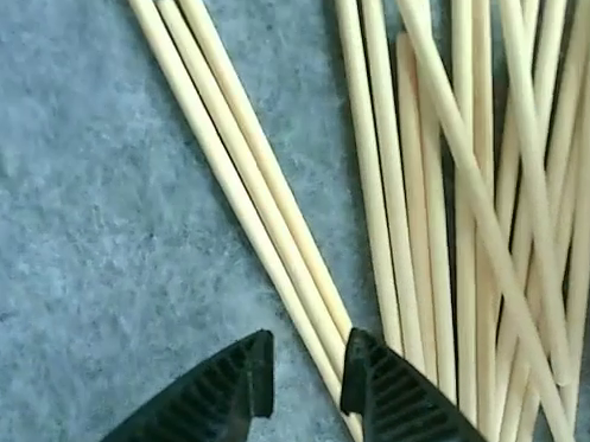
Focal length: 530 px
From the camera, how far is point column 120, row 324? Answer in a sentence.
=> From the viewpoint of this photo, point column 120, row 324 is 15.5 cm away.
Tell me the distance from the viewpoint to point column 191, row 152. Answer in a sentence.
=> As far as I can tell, point column 191, row 152 is 15.4 cm from the camera.
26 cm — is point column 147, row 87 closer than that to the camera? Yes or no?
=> Yes.
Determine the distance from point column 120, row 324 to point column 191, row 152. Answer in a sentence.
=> Point column 120, row 324 and point column 191, row 152 sit about 5.4 cm from each other.
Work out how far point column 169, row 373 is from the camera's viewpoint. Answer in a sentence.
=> The distance from the camera to point column 169, row 373 comes out to 15.9 cm.
